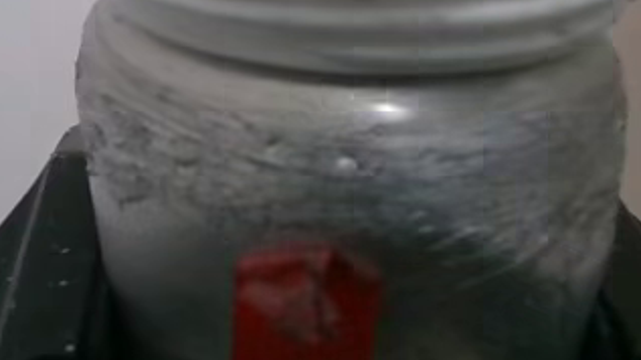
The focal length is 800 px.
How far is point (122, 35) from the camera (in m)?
0.059
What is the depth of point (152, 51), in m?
0.057
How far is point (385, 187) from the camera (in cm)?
5.3
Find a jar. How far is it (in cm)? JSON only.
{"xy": [308, 73], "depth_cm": 5.4}
